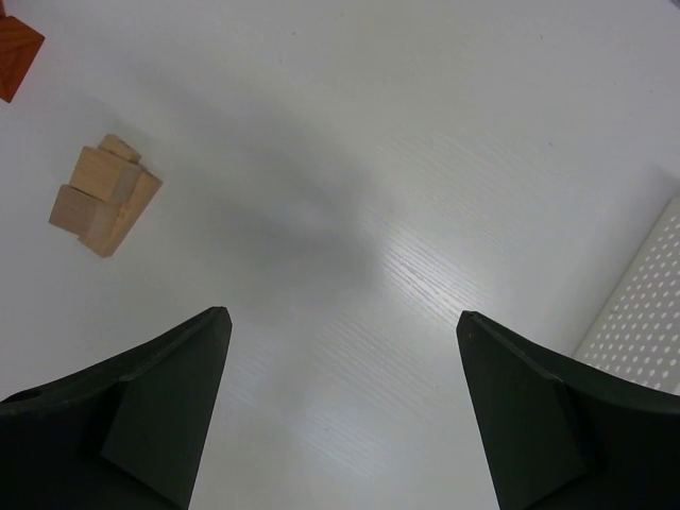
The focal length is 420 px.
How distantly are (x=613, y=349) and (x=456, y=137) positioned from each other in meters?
0.204

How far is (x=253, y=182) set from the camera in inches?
13.07

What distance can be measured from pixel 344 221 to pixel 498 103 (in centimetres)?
15.4

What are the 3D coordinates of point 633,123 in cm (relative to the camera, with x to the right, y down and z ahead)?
(23.1, -11.0, 33.4)

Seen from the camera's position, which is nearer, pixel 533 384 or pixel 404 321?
pixel 533 384

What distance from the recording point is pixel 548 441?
83 millimetres

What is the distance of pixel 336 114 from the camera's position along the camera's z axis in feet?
1.073

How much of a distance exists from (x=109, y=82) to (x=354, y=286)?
0.249 meters

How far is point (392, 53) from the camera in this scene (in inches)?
12.71

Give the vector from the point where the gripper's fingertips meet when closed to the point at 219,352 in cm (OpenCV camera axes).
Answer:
(-4.0, 0.9, -1.0)

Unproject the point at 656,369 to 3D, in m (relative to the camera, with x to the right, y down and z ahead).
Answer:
(0.206, 0.073, 0.276)

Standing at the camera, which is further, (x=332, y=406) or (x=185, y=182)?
(x=332, y=406)

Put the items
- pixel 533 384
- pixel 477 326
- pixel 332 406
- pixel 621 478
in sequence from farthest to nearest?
1. pixel 332 406
2. pixel 477 326
3. pixel 533 384
4. pixel 621 478

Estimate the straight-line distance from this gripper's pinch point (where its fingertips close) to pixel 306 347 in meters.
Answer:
0.209

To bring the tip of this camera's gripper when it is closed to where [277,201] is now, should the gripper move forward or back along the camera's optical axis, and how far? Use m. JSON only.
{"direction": "forward", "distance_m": 0.185}

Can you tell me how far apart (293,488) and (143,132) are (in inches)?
12.72

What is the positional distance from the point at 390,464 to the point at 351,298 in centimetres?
15.3

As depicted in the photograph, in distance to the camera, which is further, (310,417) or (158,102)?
(310,417)

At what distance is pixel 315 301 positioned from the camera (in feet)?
1.129

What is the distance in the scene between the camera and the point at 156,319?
1.126 ft

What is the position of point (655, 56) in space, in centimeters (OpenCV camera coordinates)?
(24.4, -16.1, 32.8)

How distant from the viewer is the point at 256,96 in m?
0.324

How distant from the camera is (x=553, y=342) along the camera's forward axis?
35.3 centimetres

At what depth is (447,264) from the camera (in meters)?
0.343

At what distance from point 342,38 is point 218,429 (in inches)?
13.21

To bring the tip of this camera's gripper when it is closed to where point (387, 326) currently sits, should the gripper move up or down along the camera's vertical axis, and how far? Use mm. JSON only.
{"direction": "down", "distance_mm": 34}

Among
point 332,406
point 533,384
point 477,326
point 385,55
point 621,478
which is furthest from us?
point 332,406
